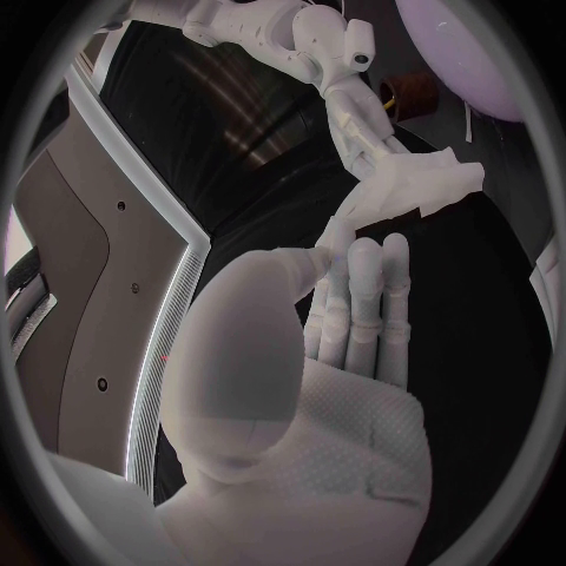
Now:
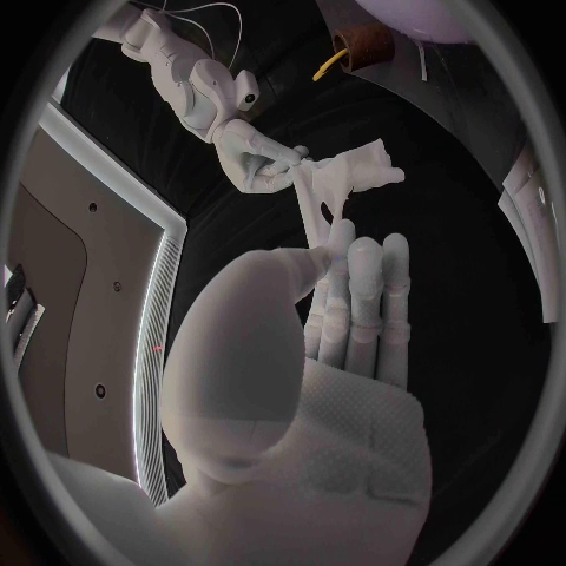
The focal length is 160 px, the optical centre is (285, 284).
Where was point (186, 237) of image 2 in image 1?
[209, 255]
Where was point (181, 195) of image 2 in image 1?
[208, 212]
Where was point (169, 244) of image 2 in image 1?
[191, 258]
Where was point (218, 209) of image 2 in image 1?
[244, 234]
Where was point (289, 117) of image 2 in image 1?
[321, 154]
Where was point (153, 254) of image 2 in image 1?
[175, 264]
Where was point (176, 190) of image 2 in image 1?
[204, 207]
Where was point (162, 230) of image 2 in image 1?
[186, 243]
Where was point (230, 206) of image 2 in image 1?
[256, 234]
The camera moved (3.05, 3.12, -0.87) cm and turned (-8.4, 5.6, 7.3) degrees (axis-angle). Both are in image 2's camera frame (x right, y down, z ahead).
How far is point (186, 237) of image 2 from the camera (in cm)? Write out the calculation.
Same point in image 1: (209, 255)
Lens distortion: too large to triangulate
Estimated depth ≈ 139.4 cm
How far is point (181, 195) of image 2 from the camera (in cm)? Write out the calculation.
Same point in image 1: (208, 212)
Lens distortion: too large to triangulate
Estimated depth ≈ 126.5 cm
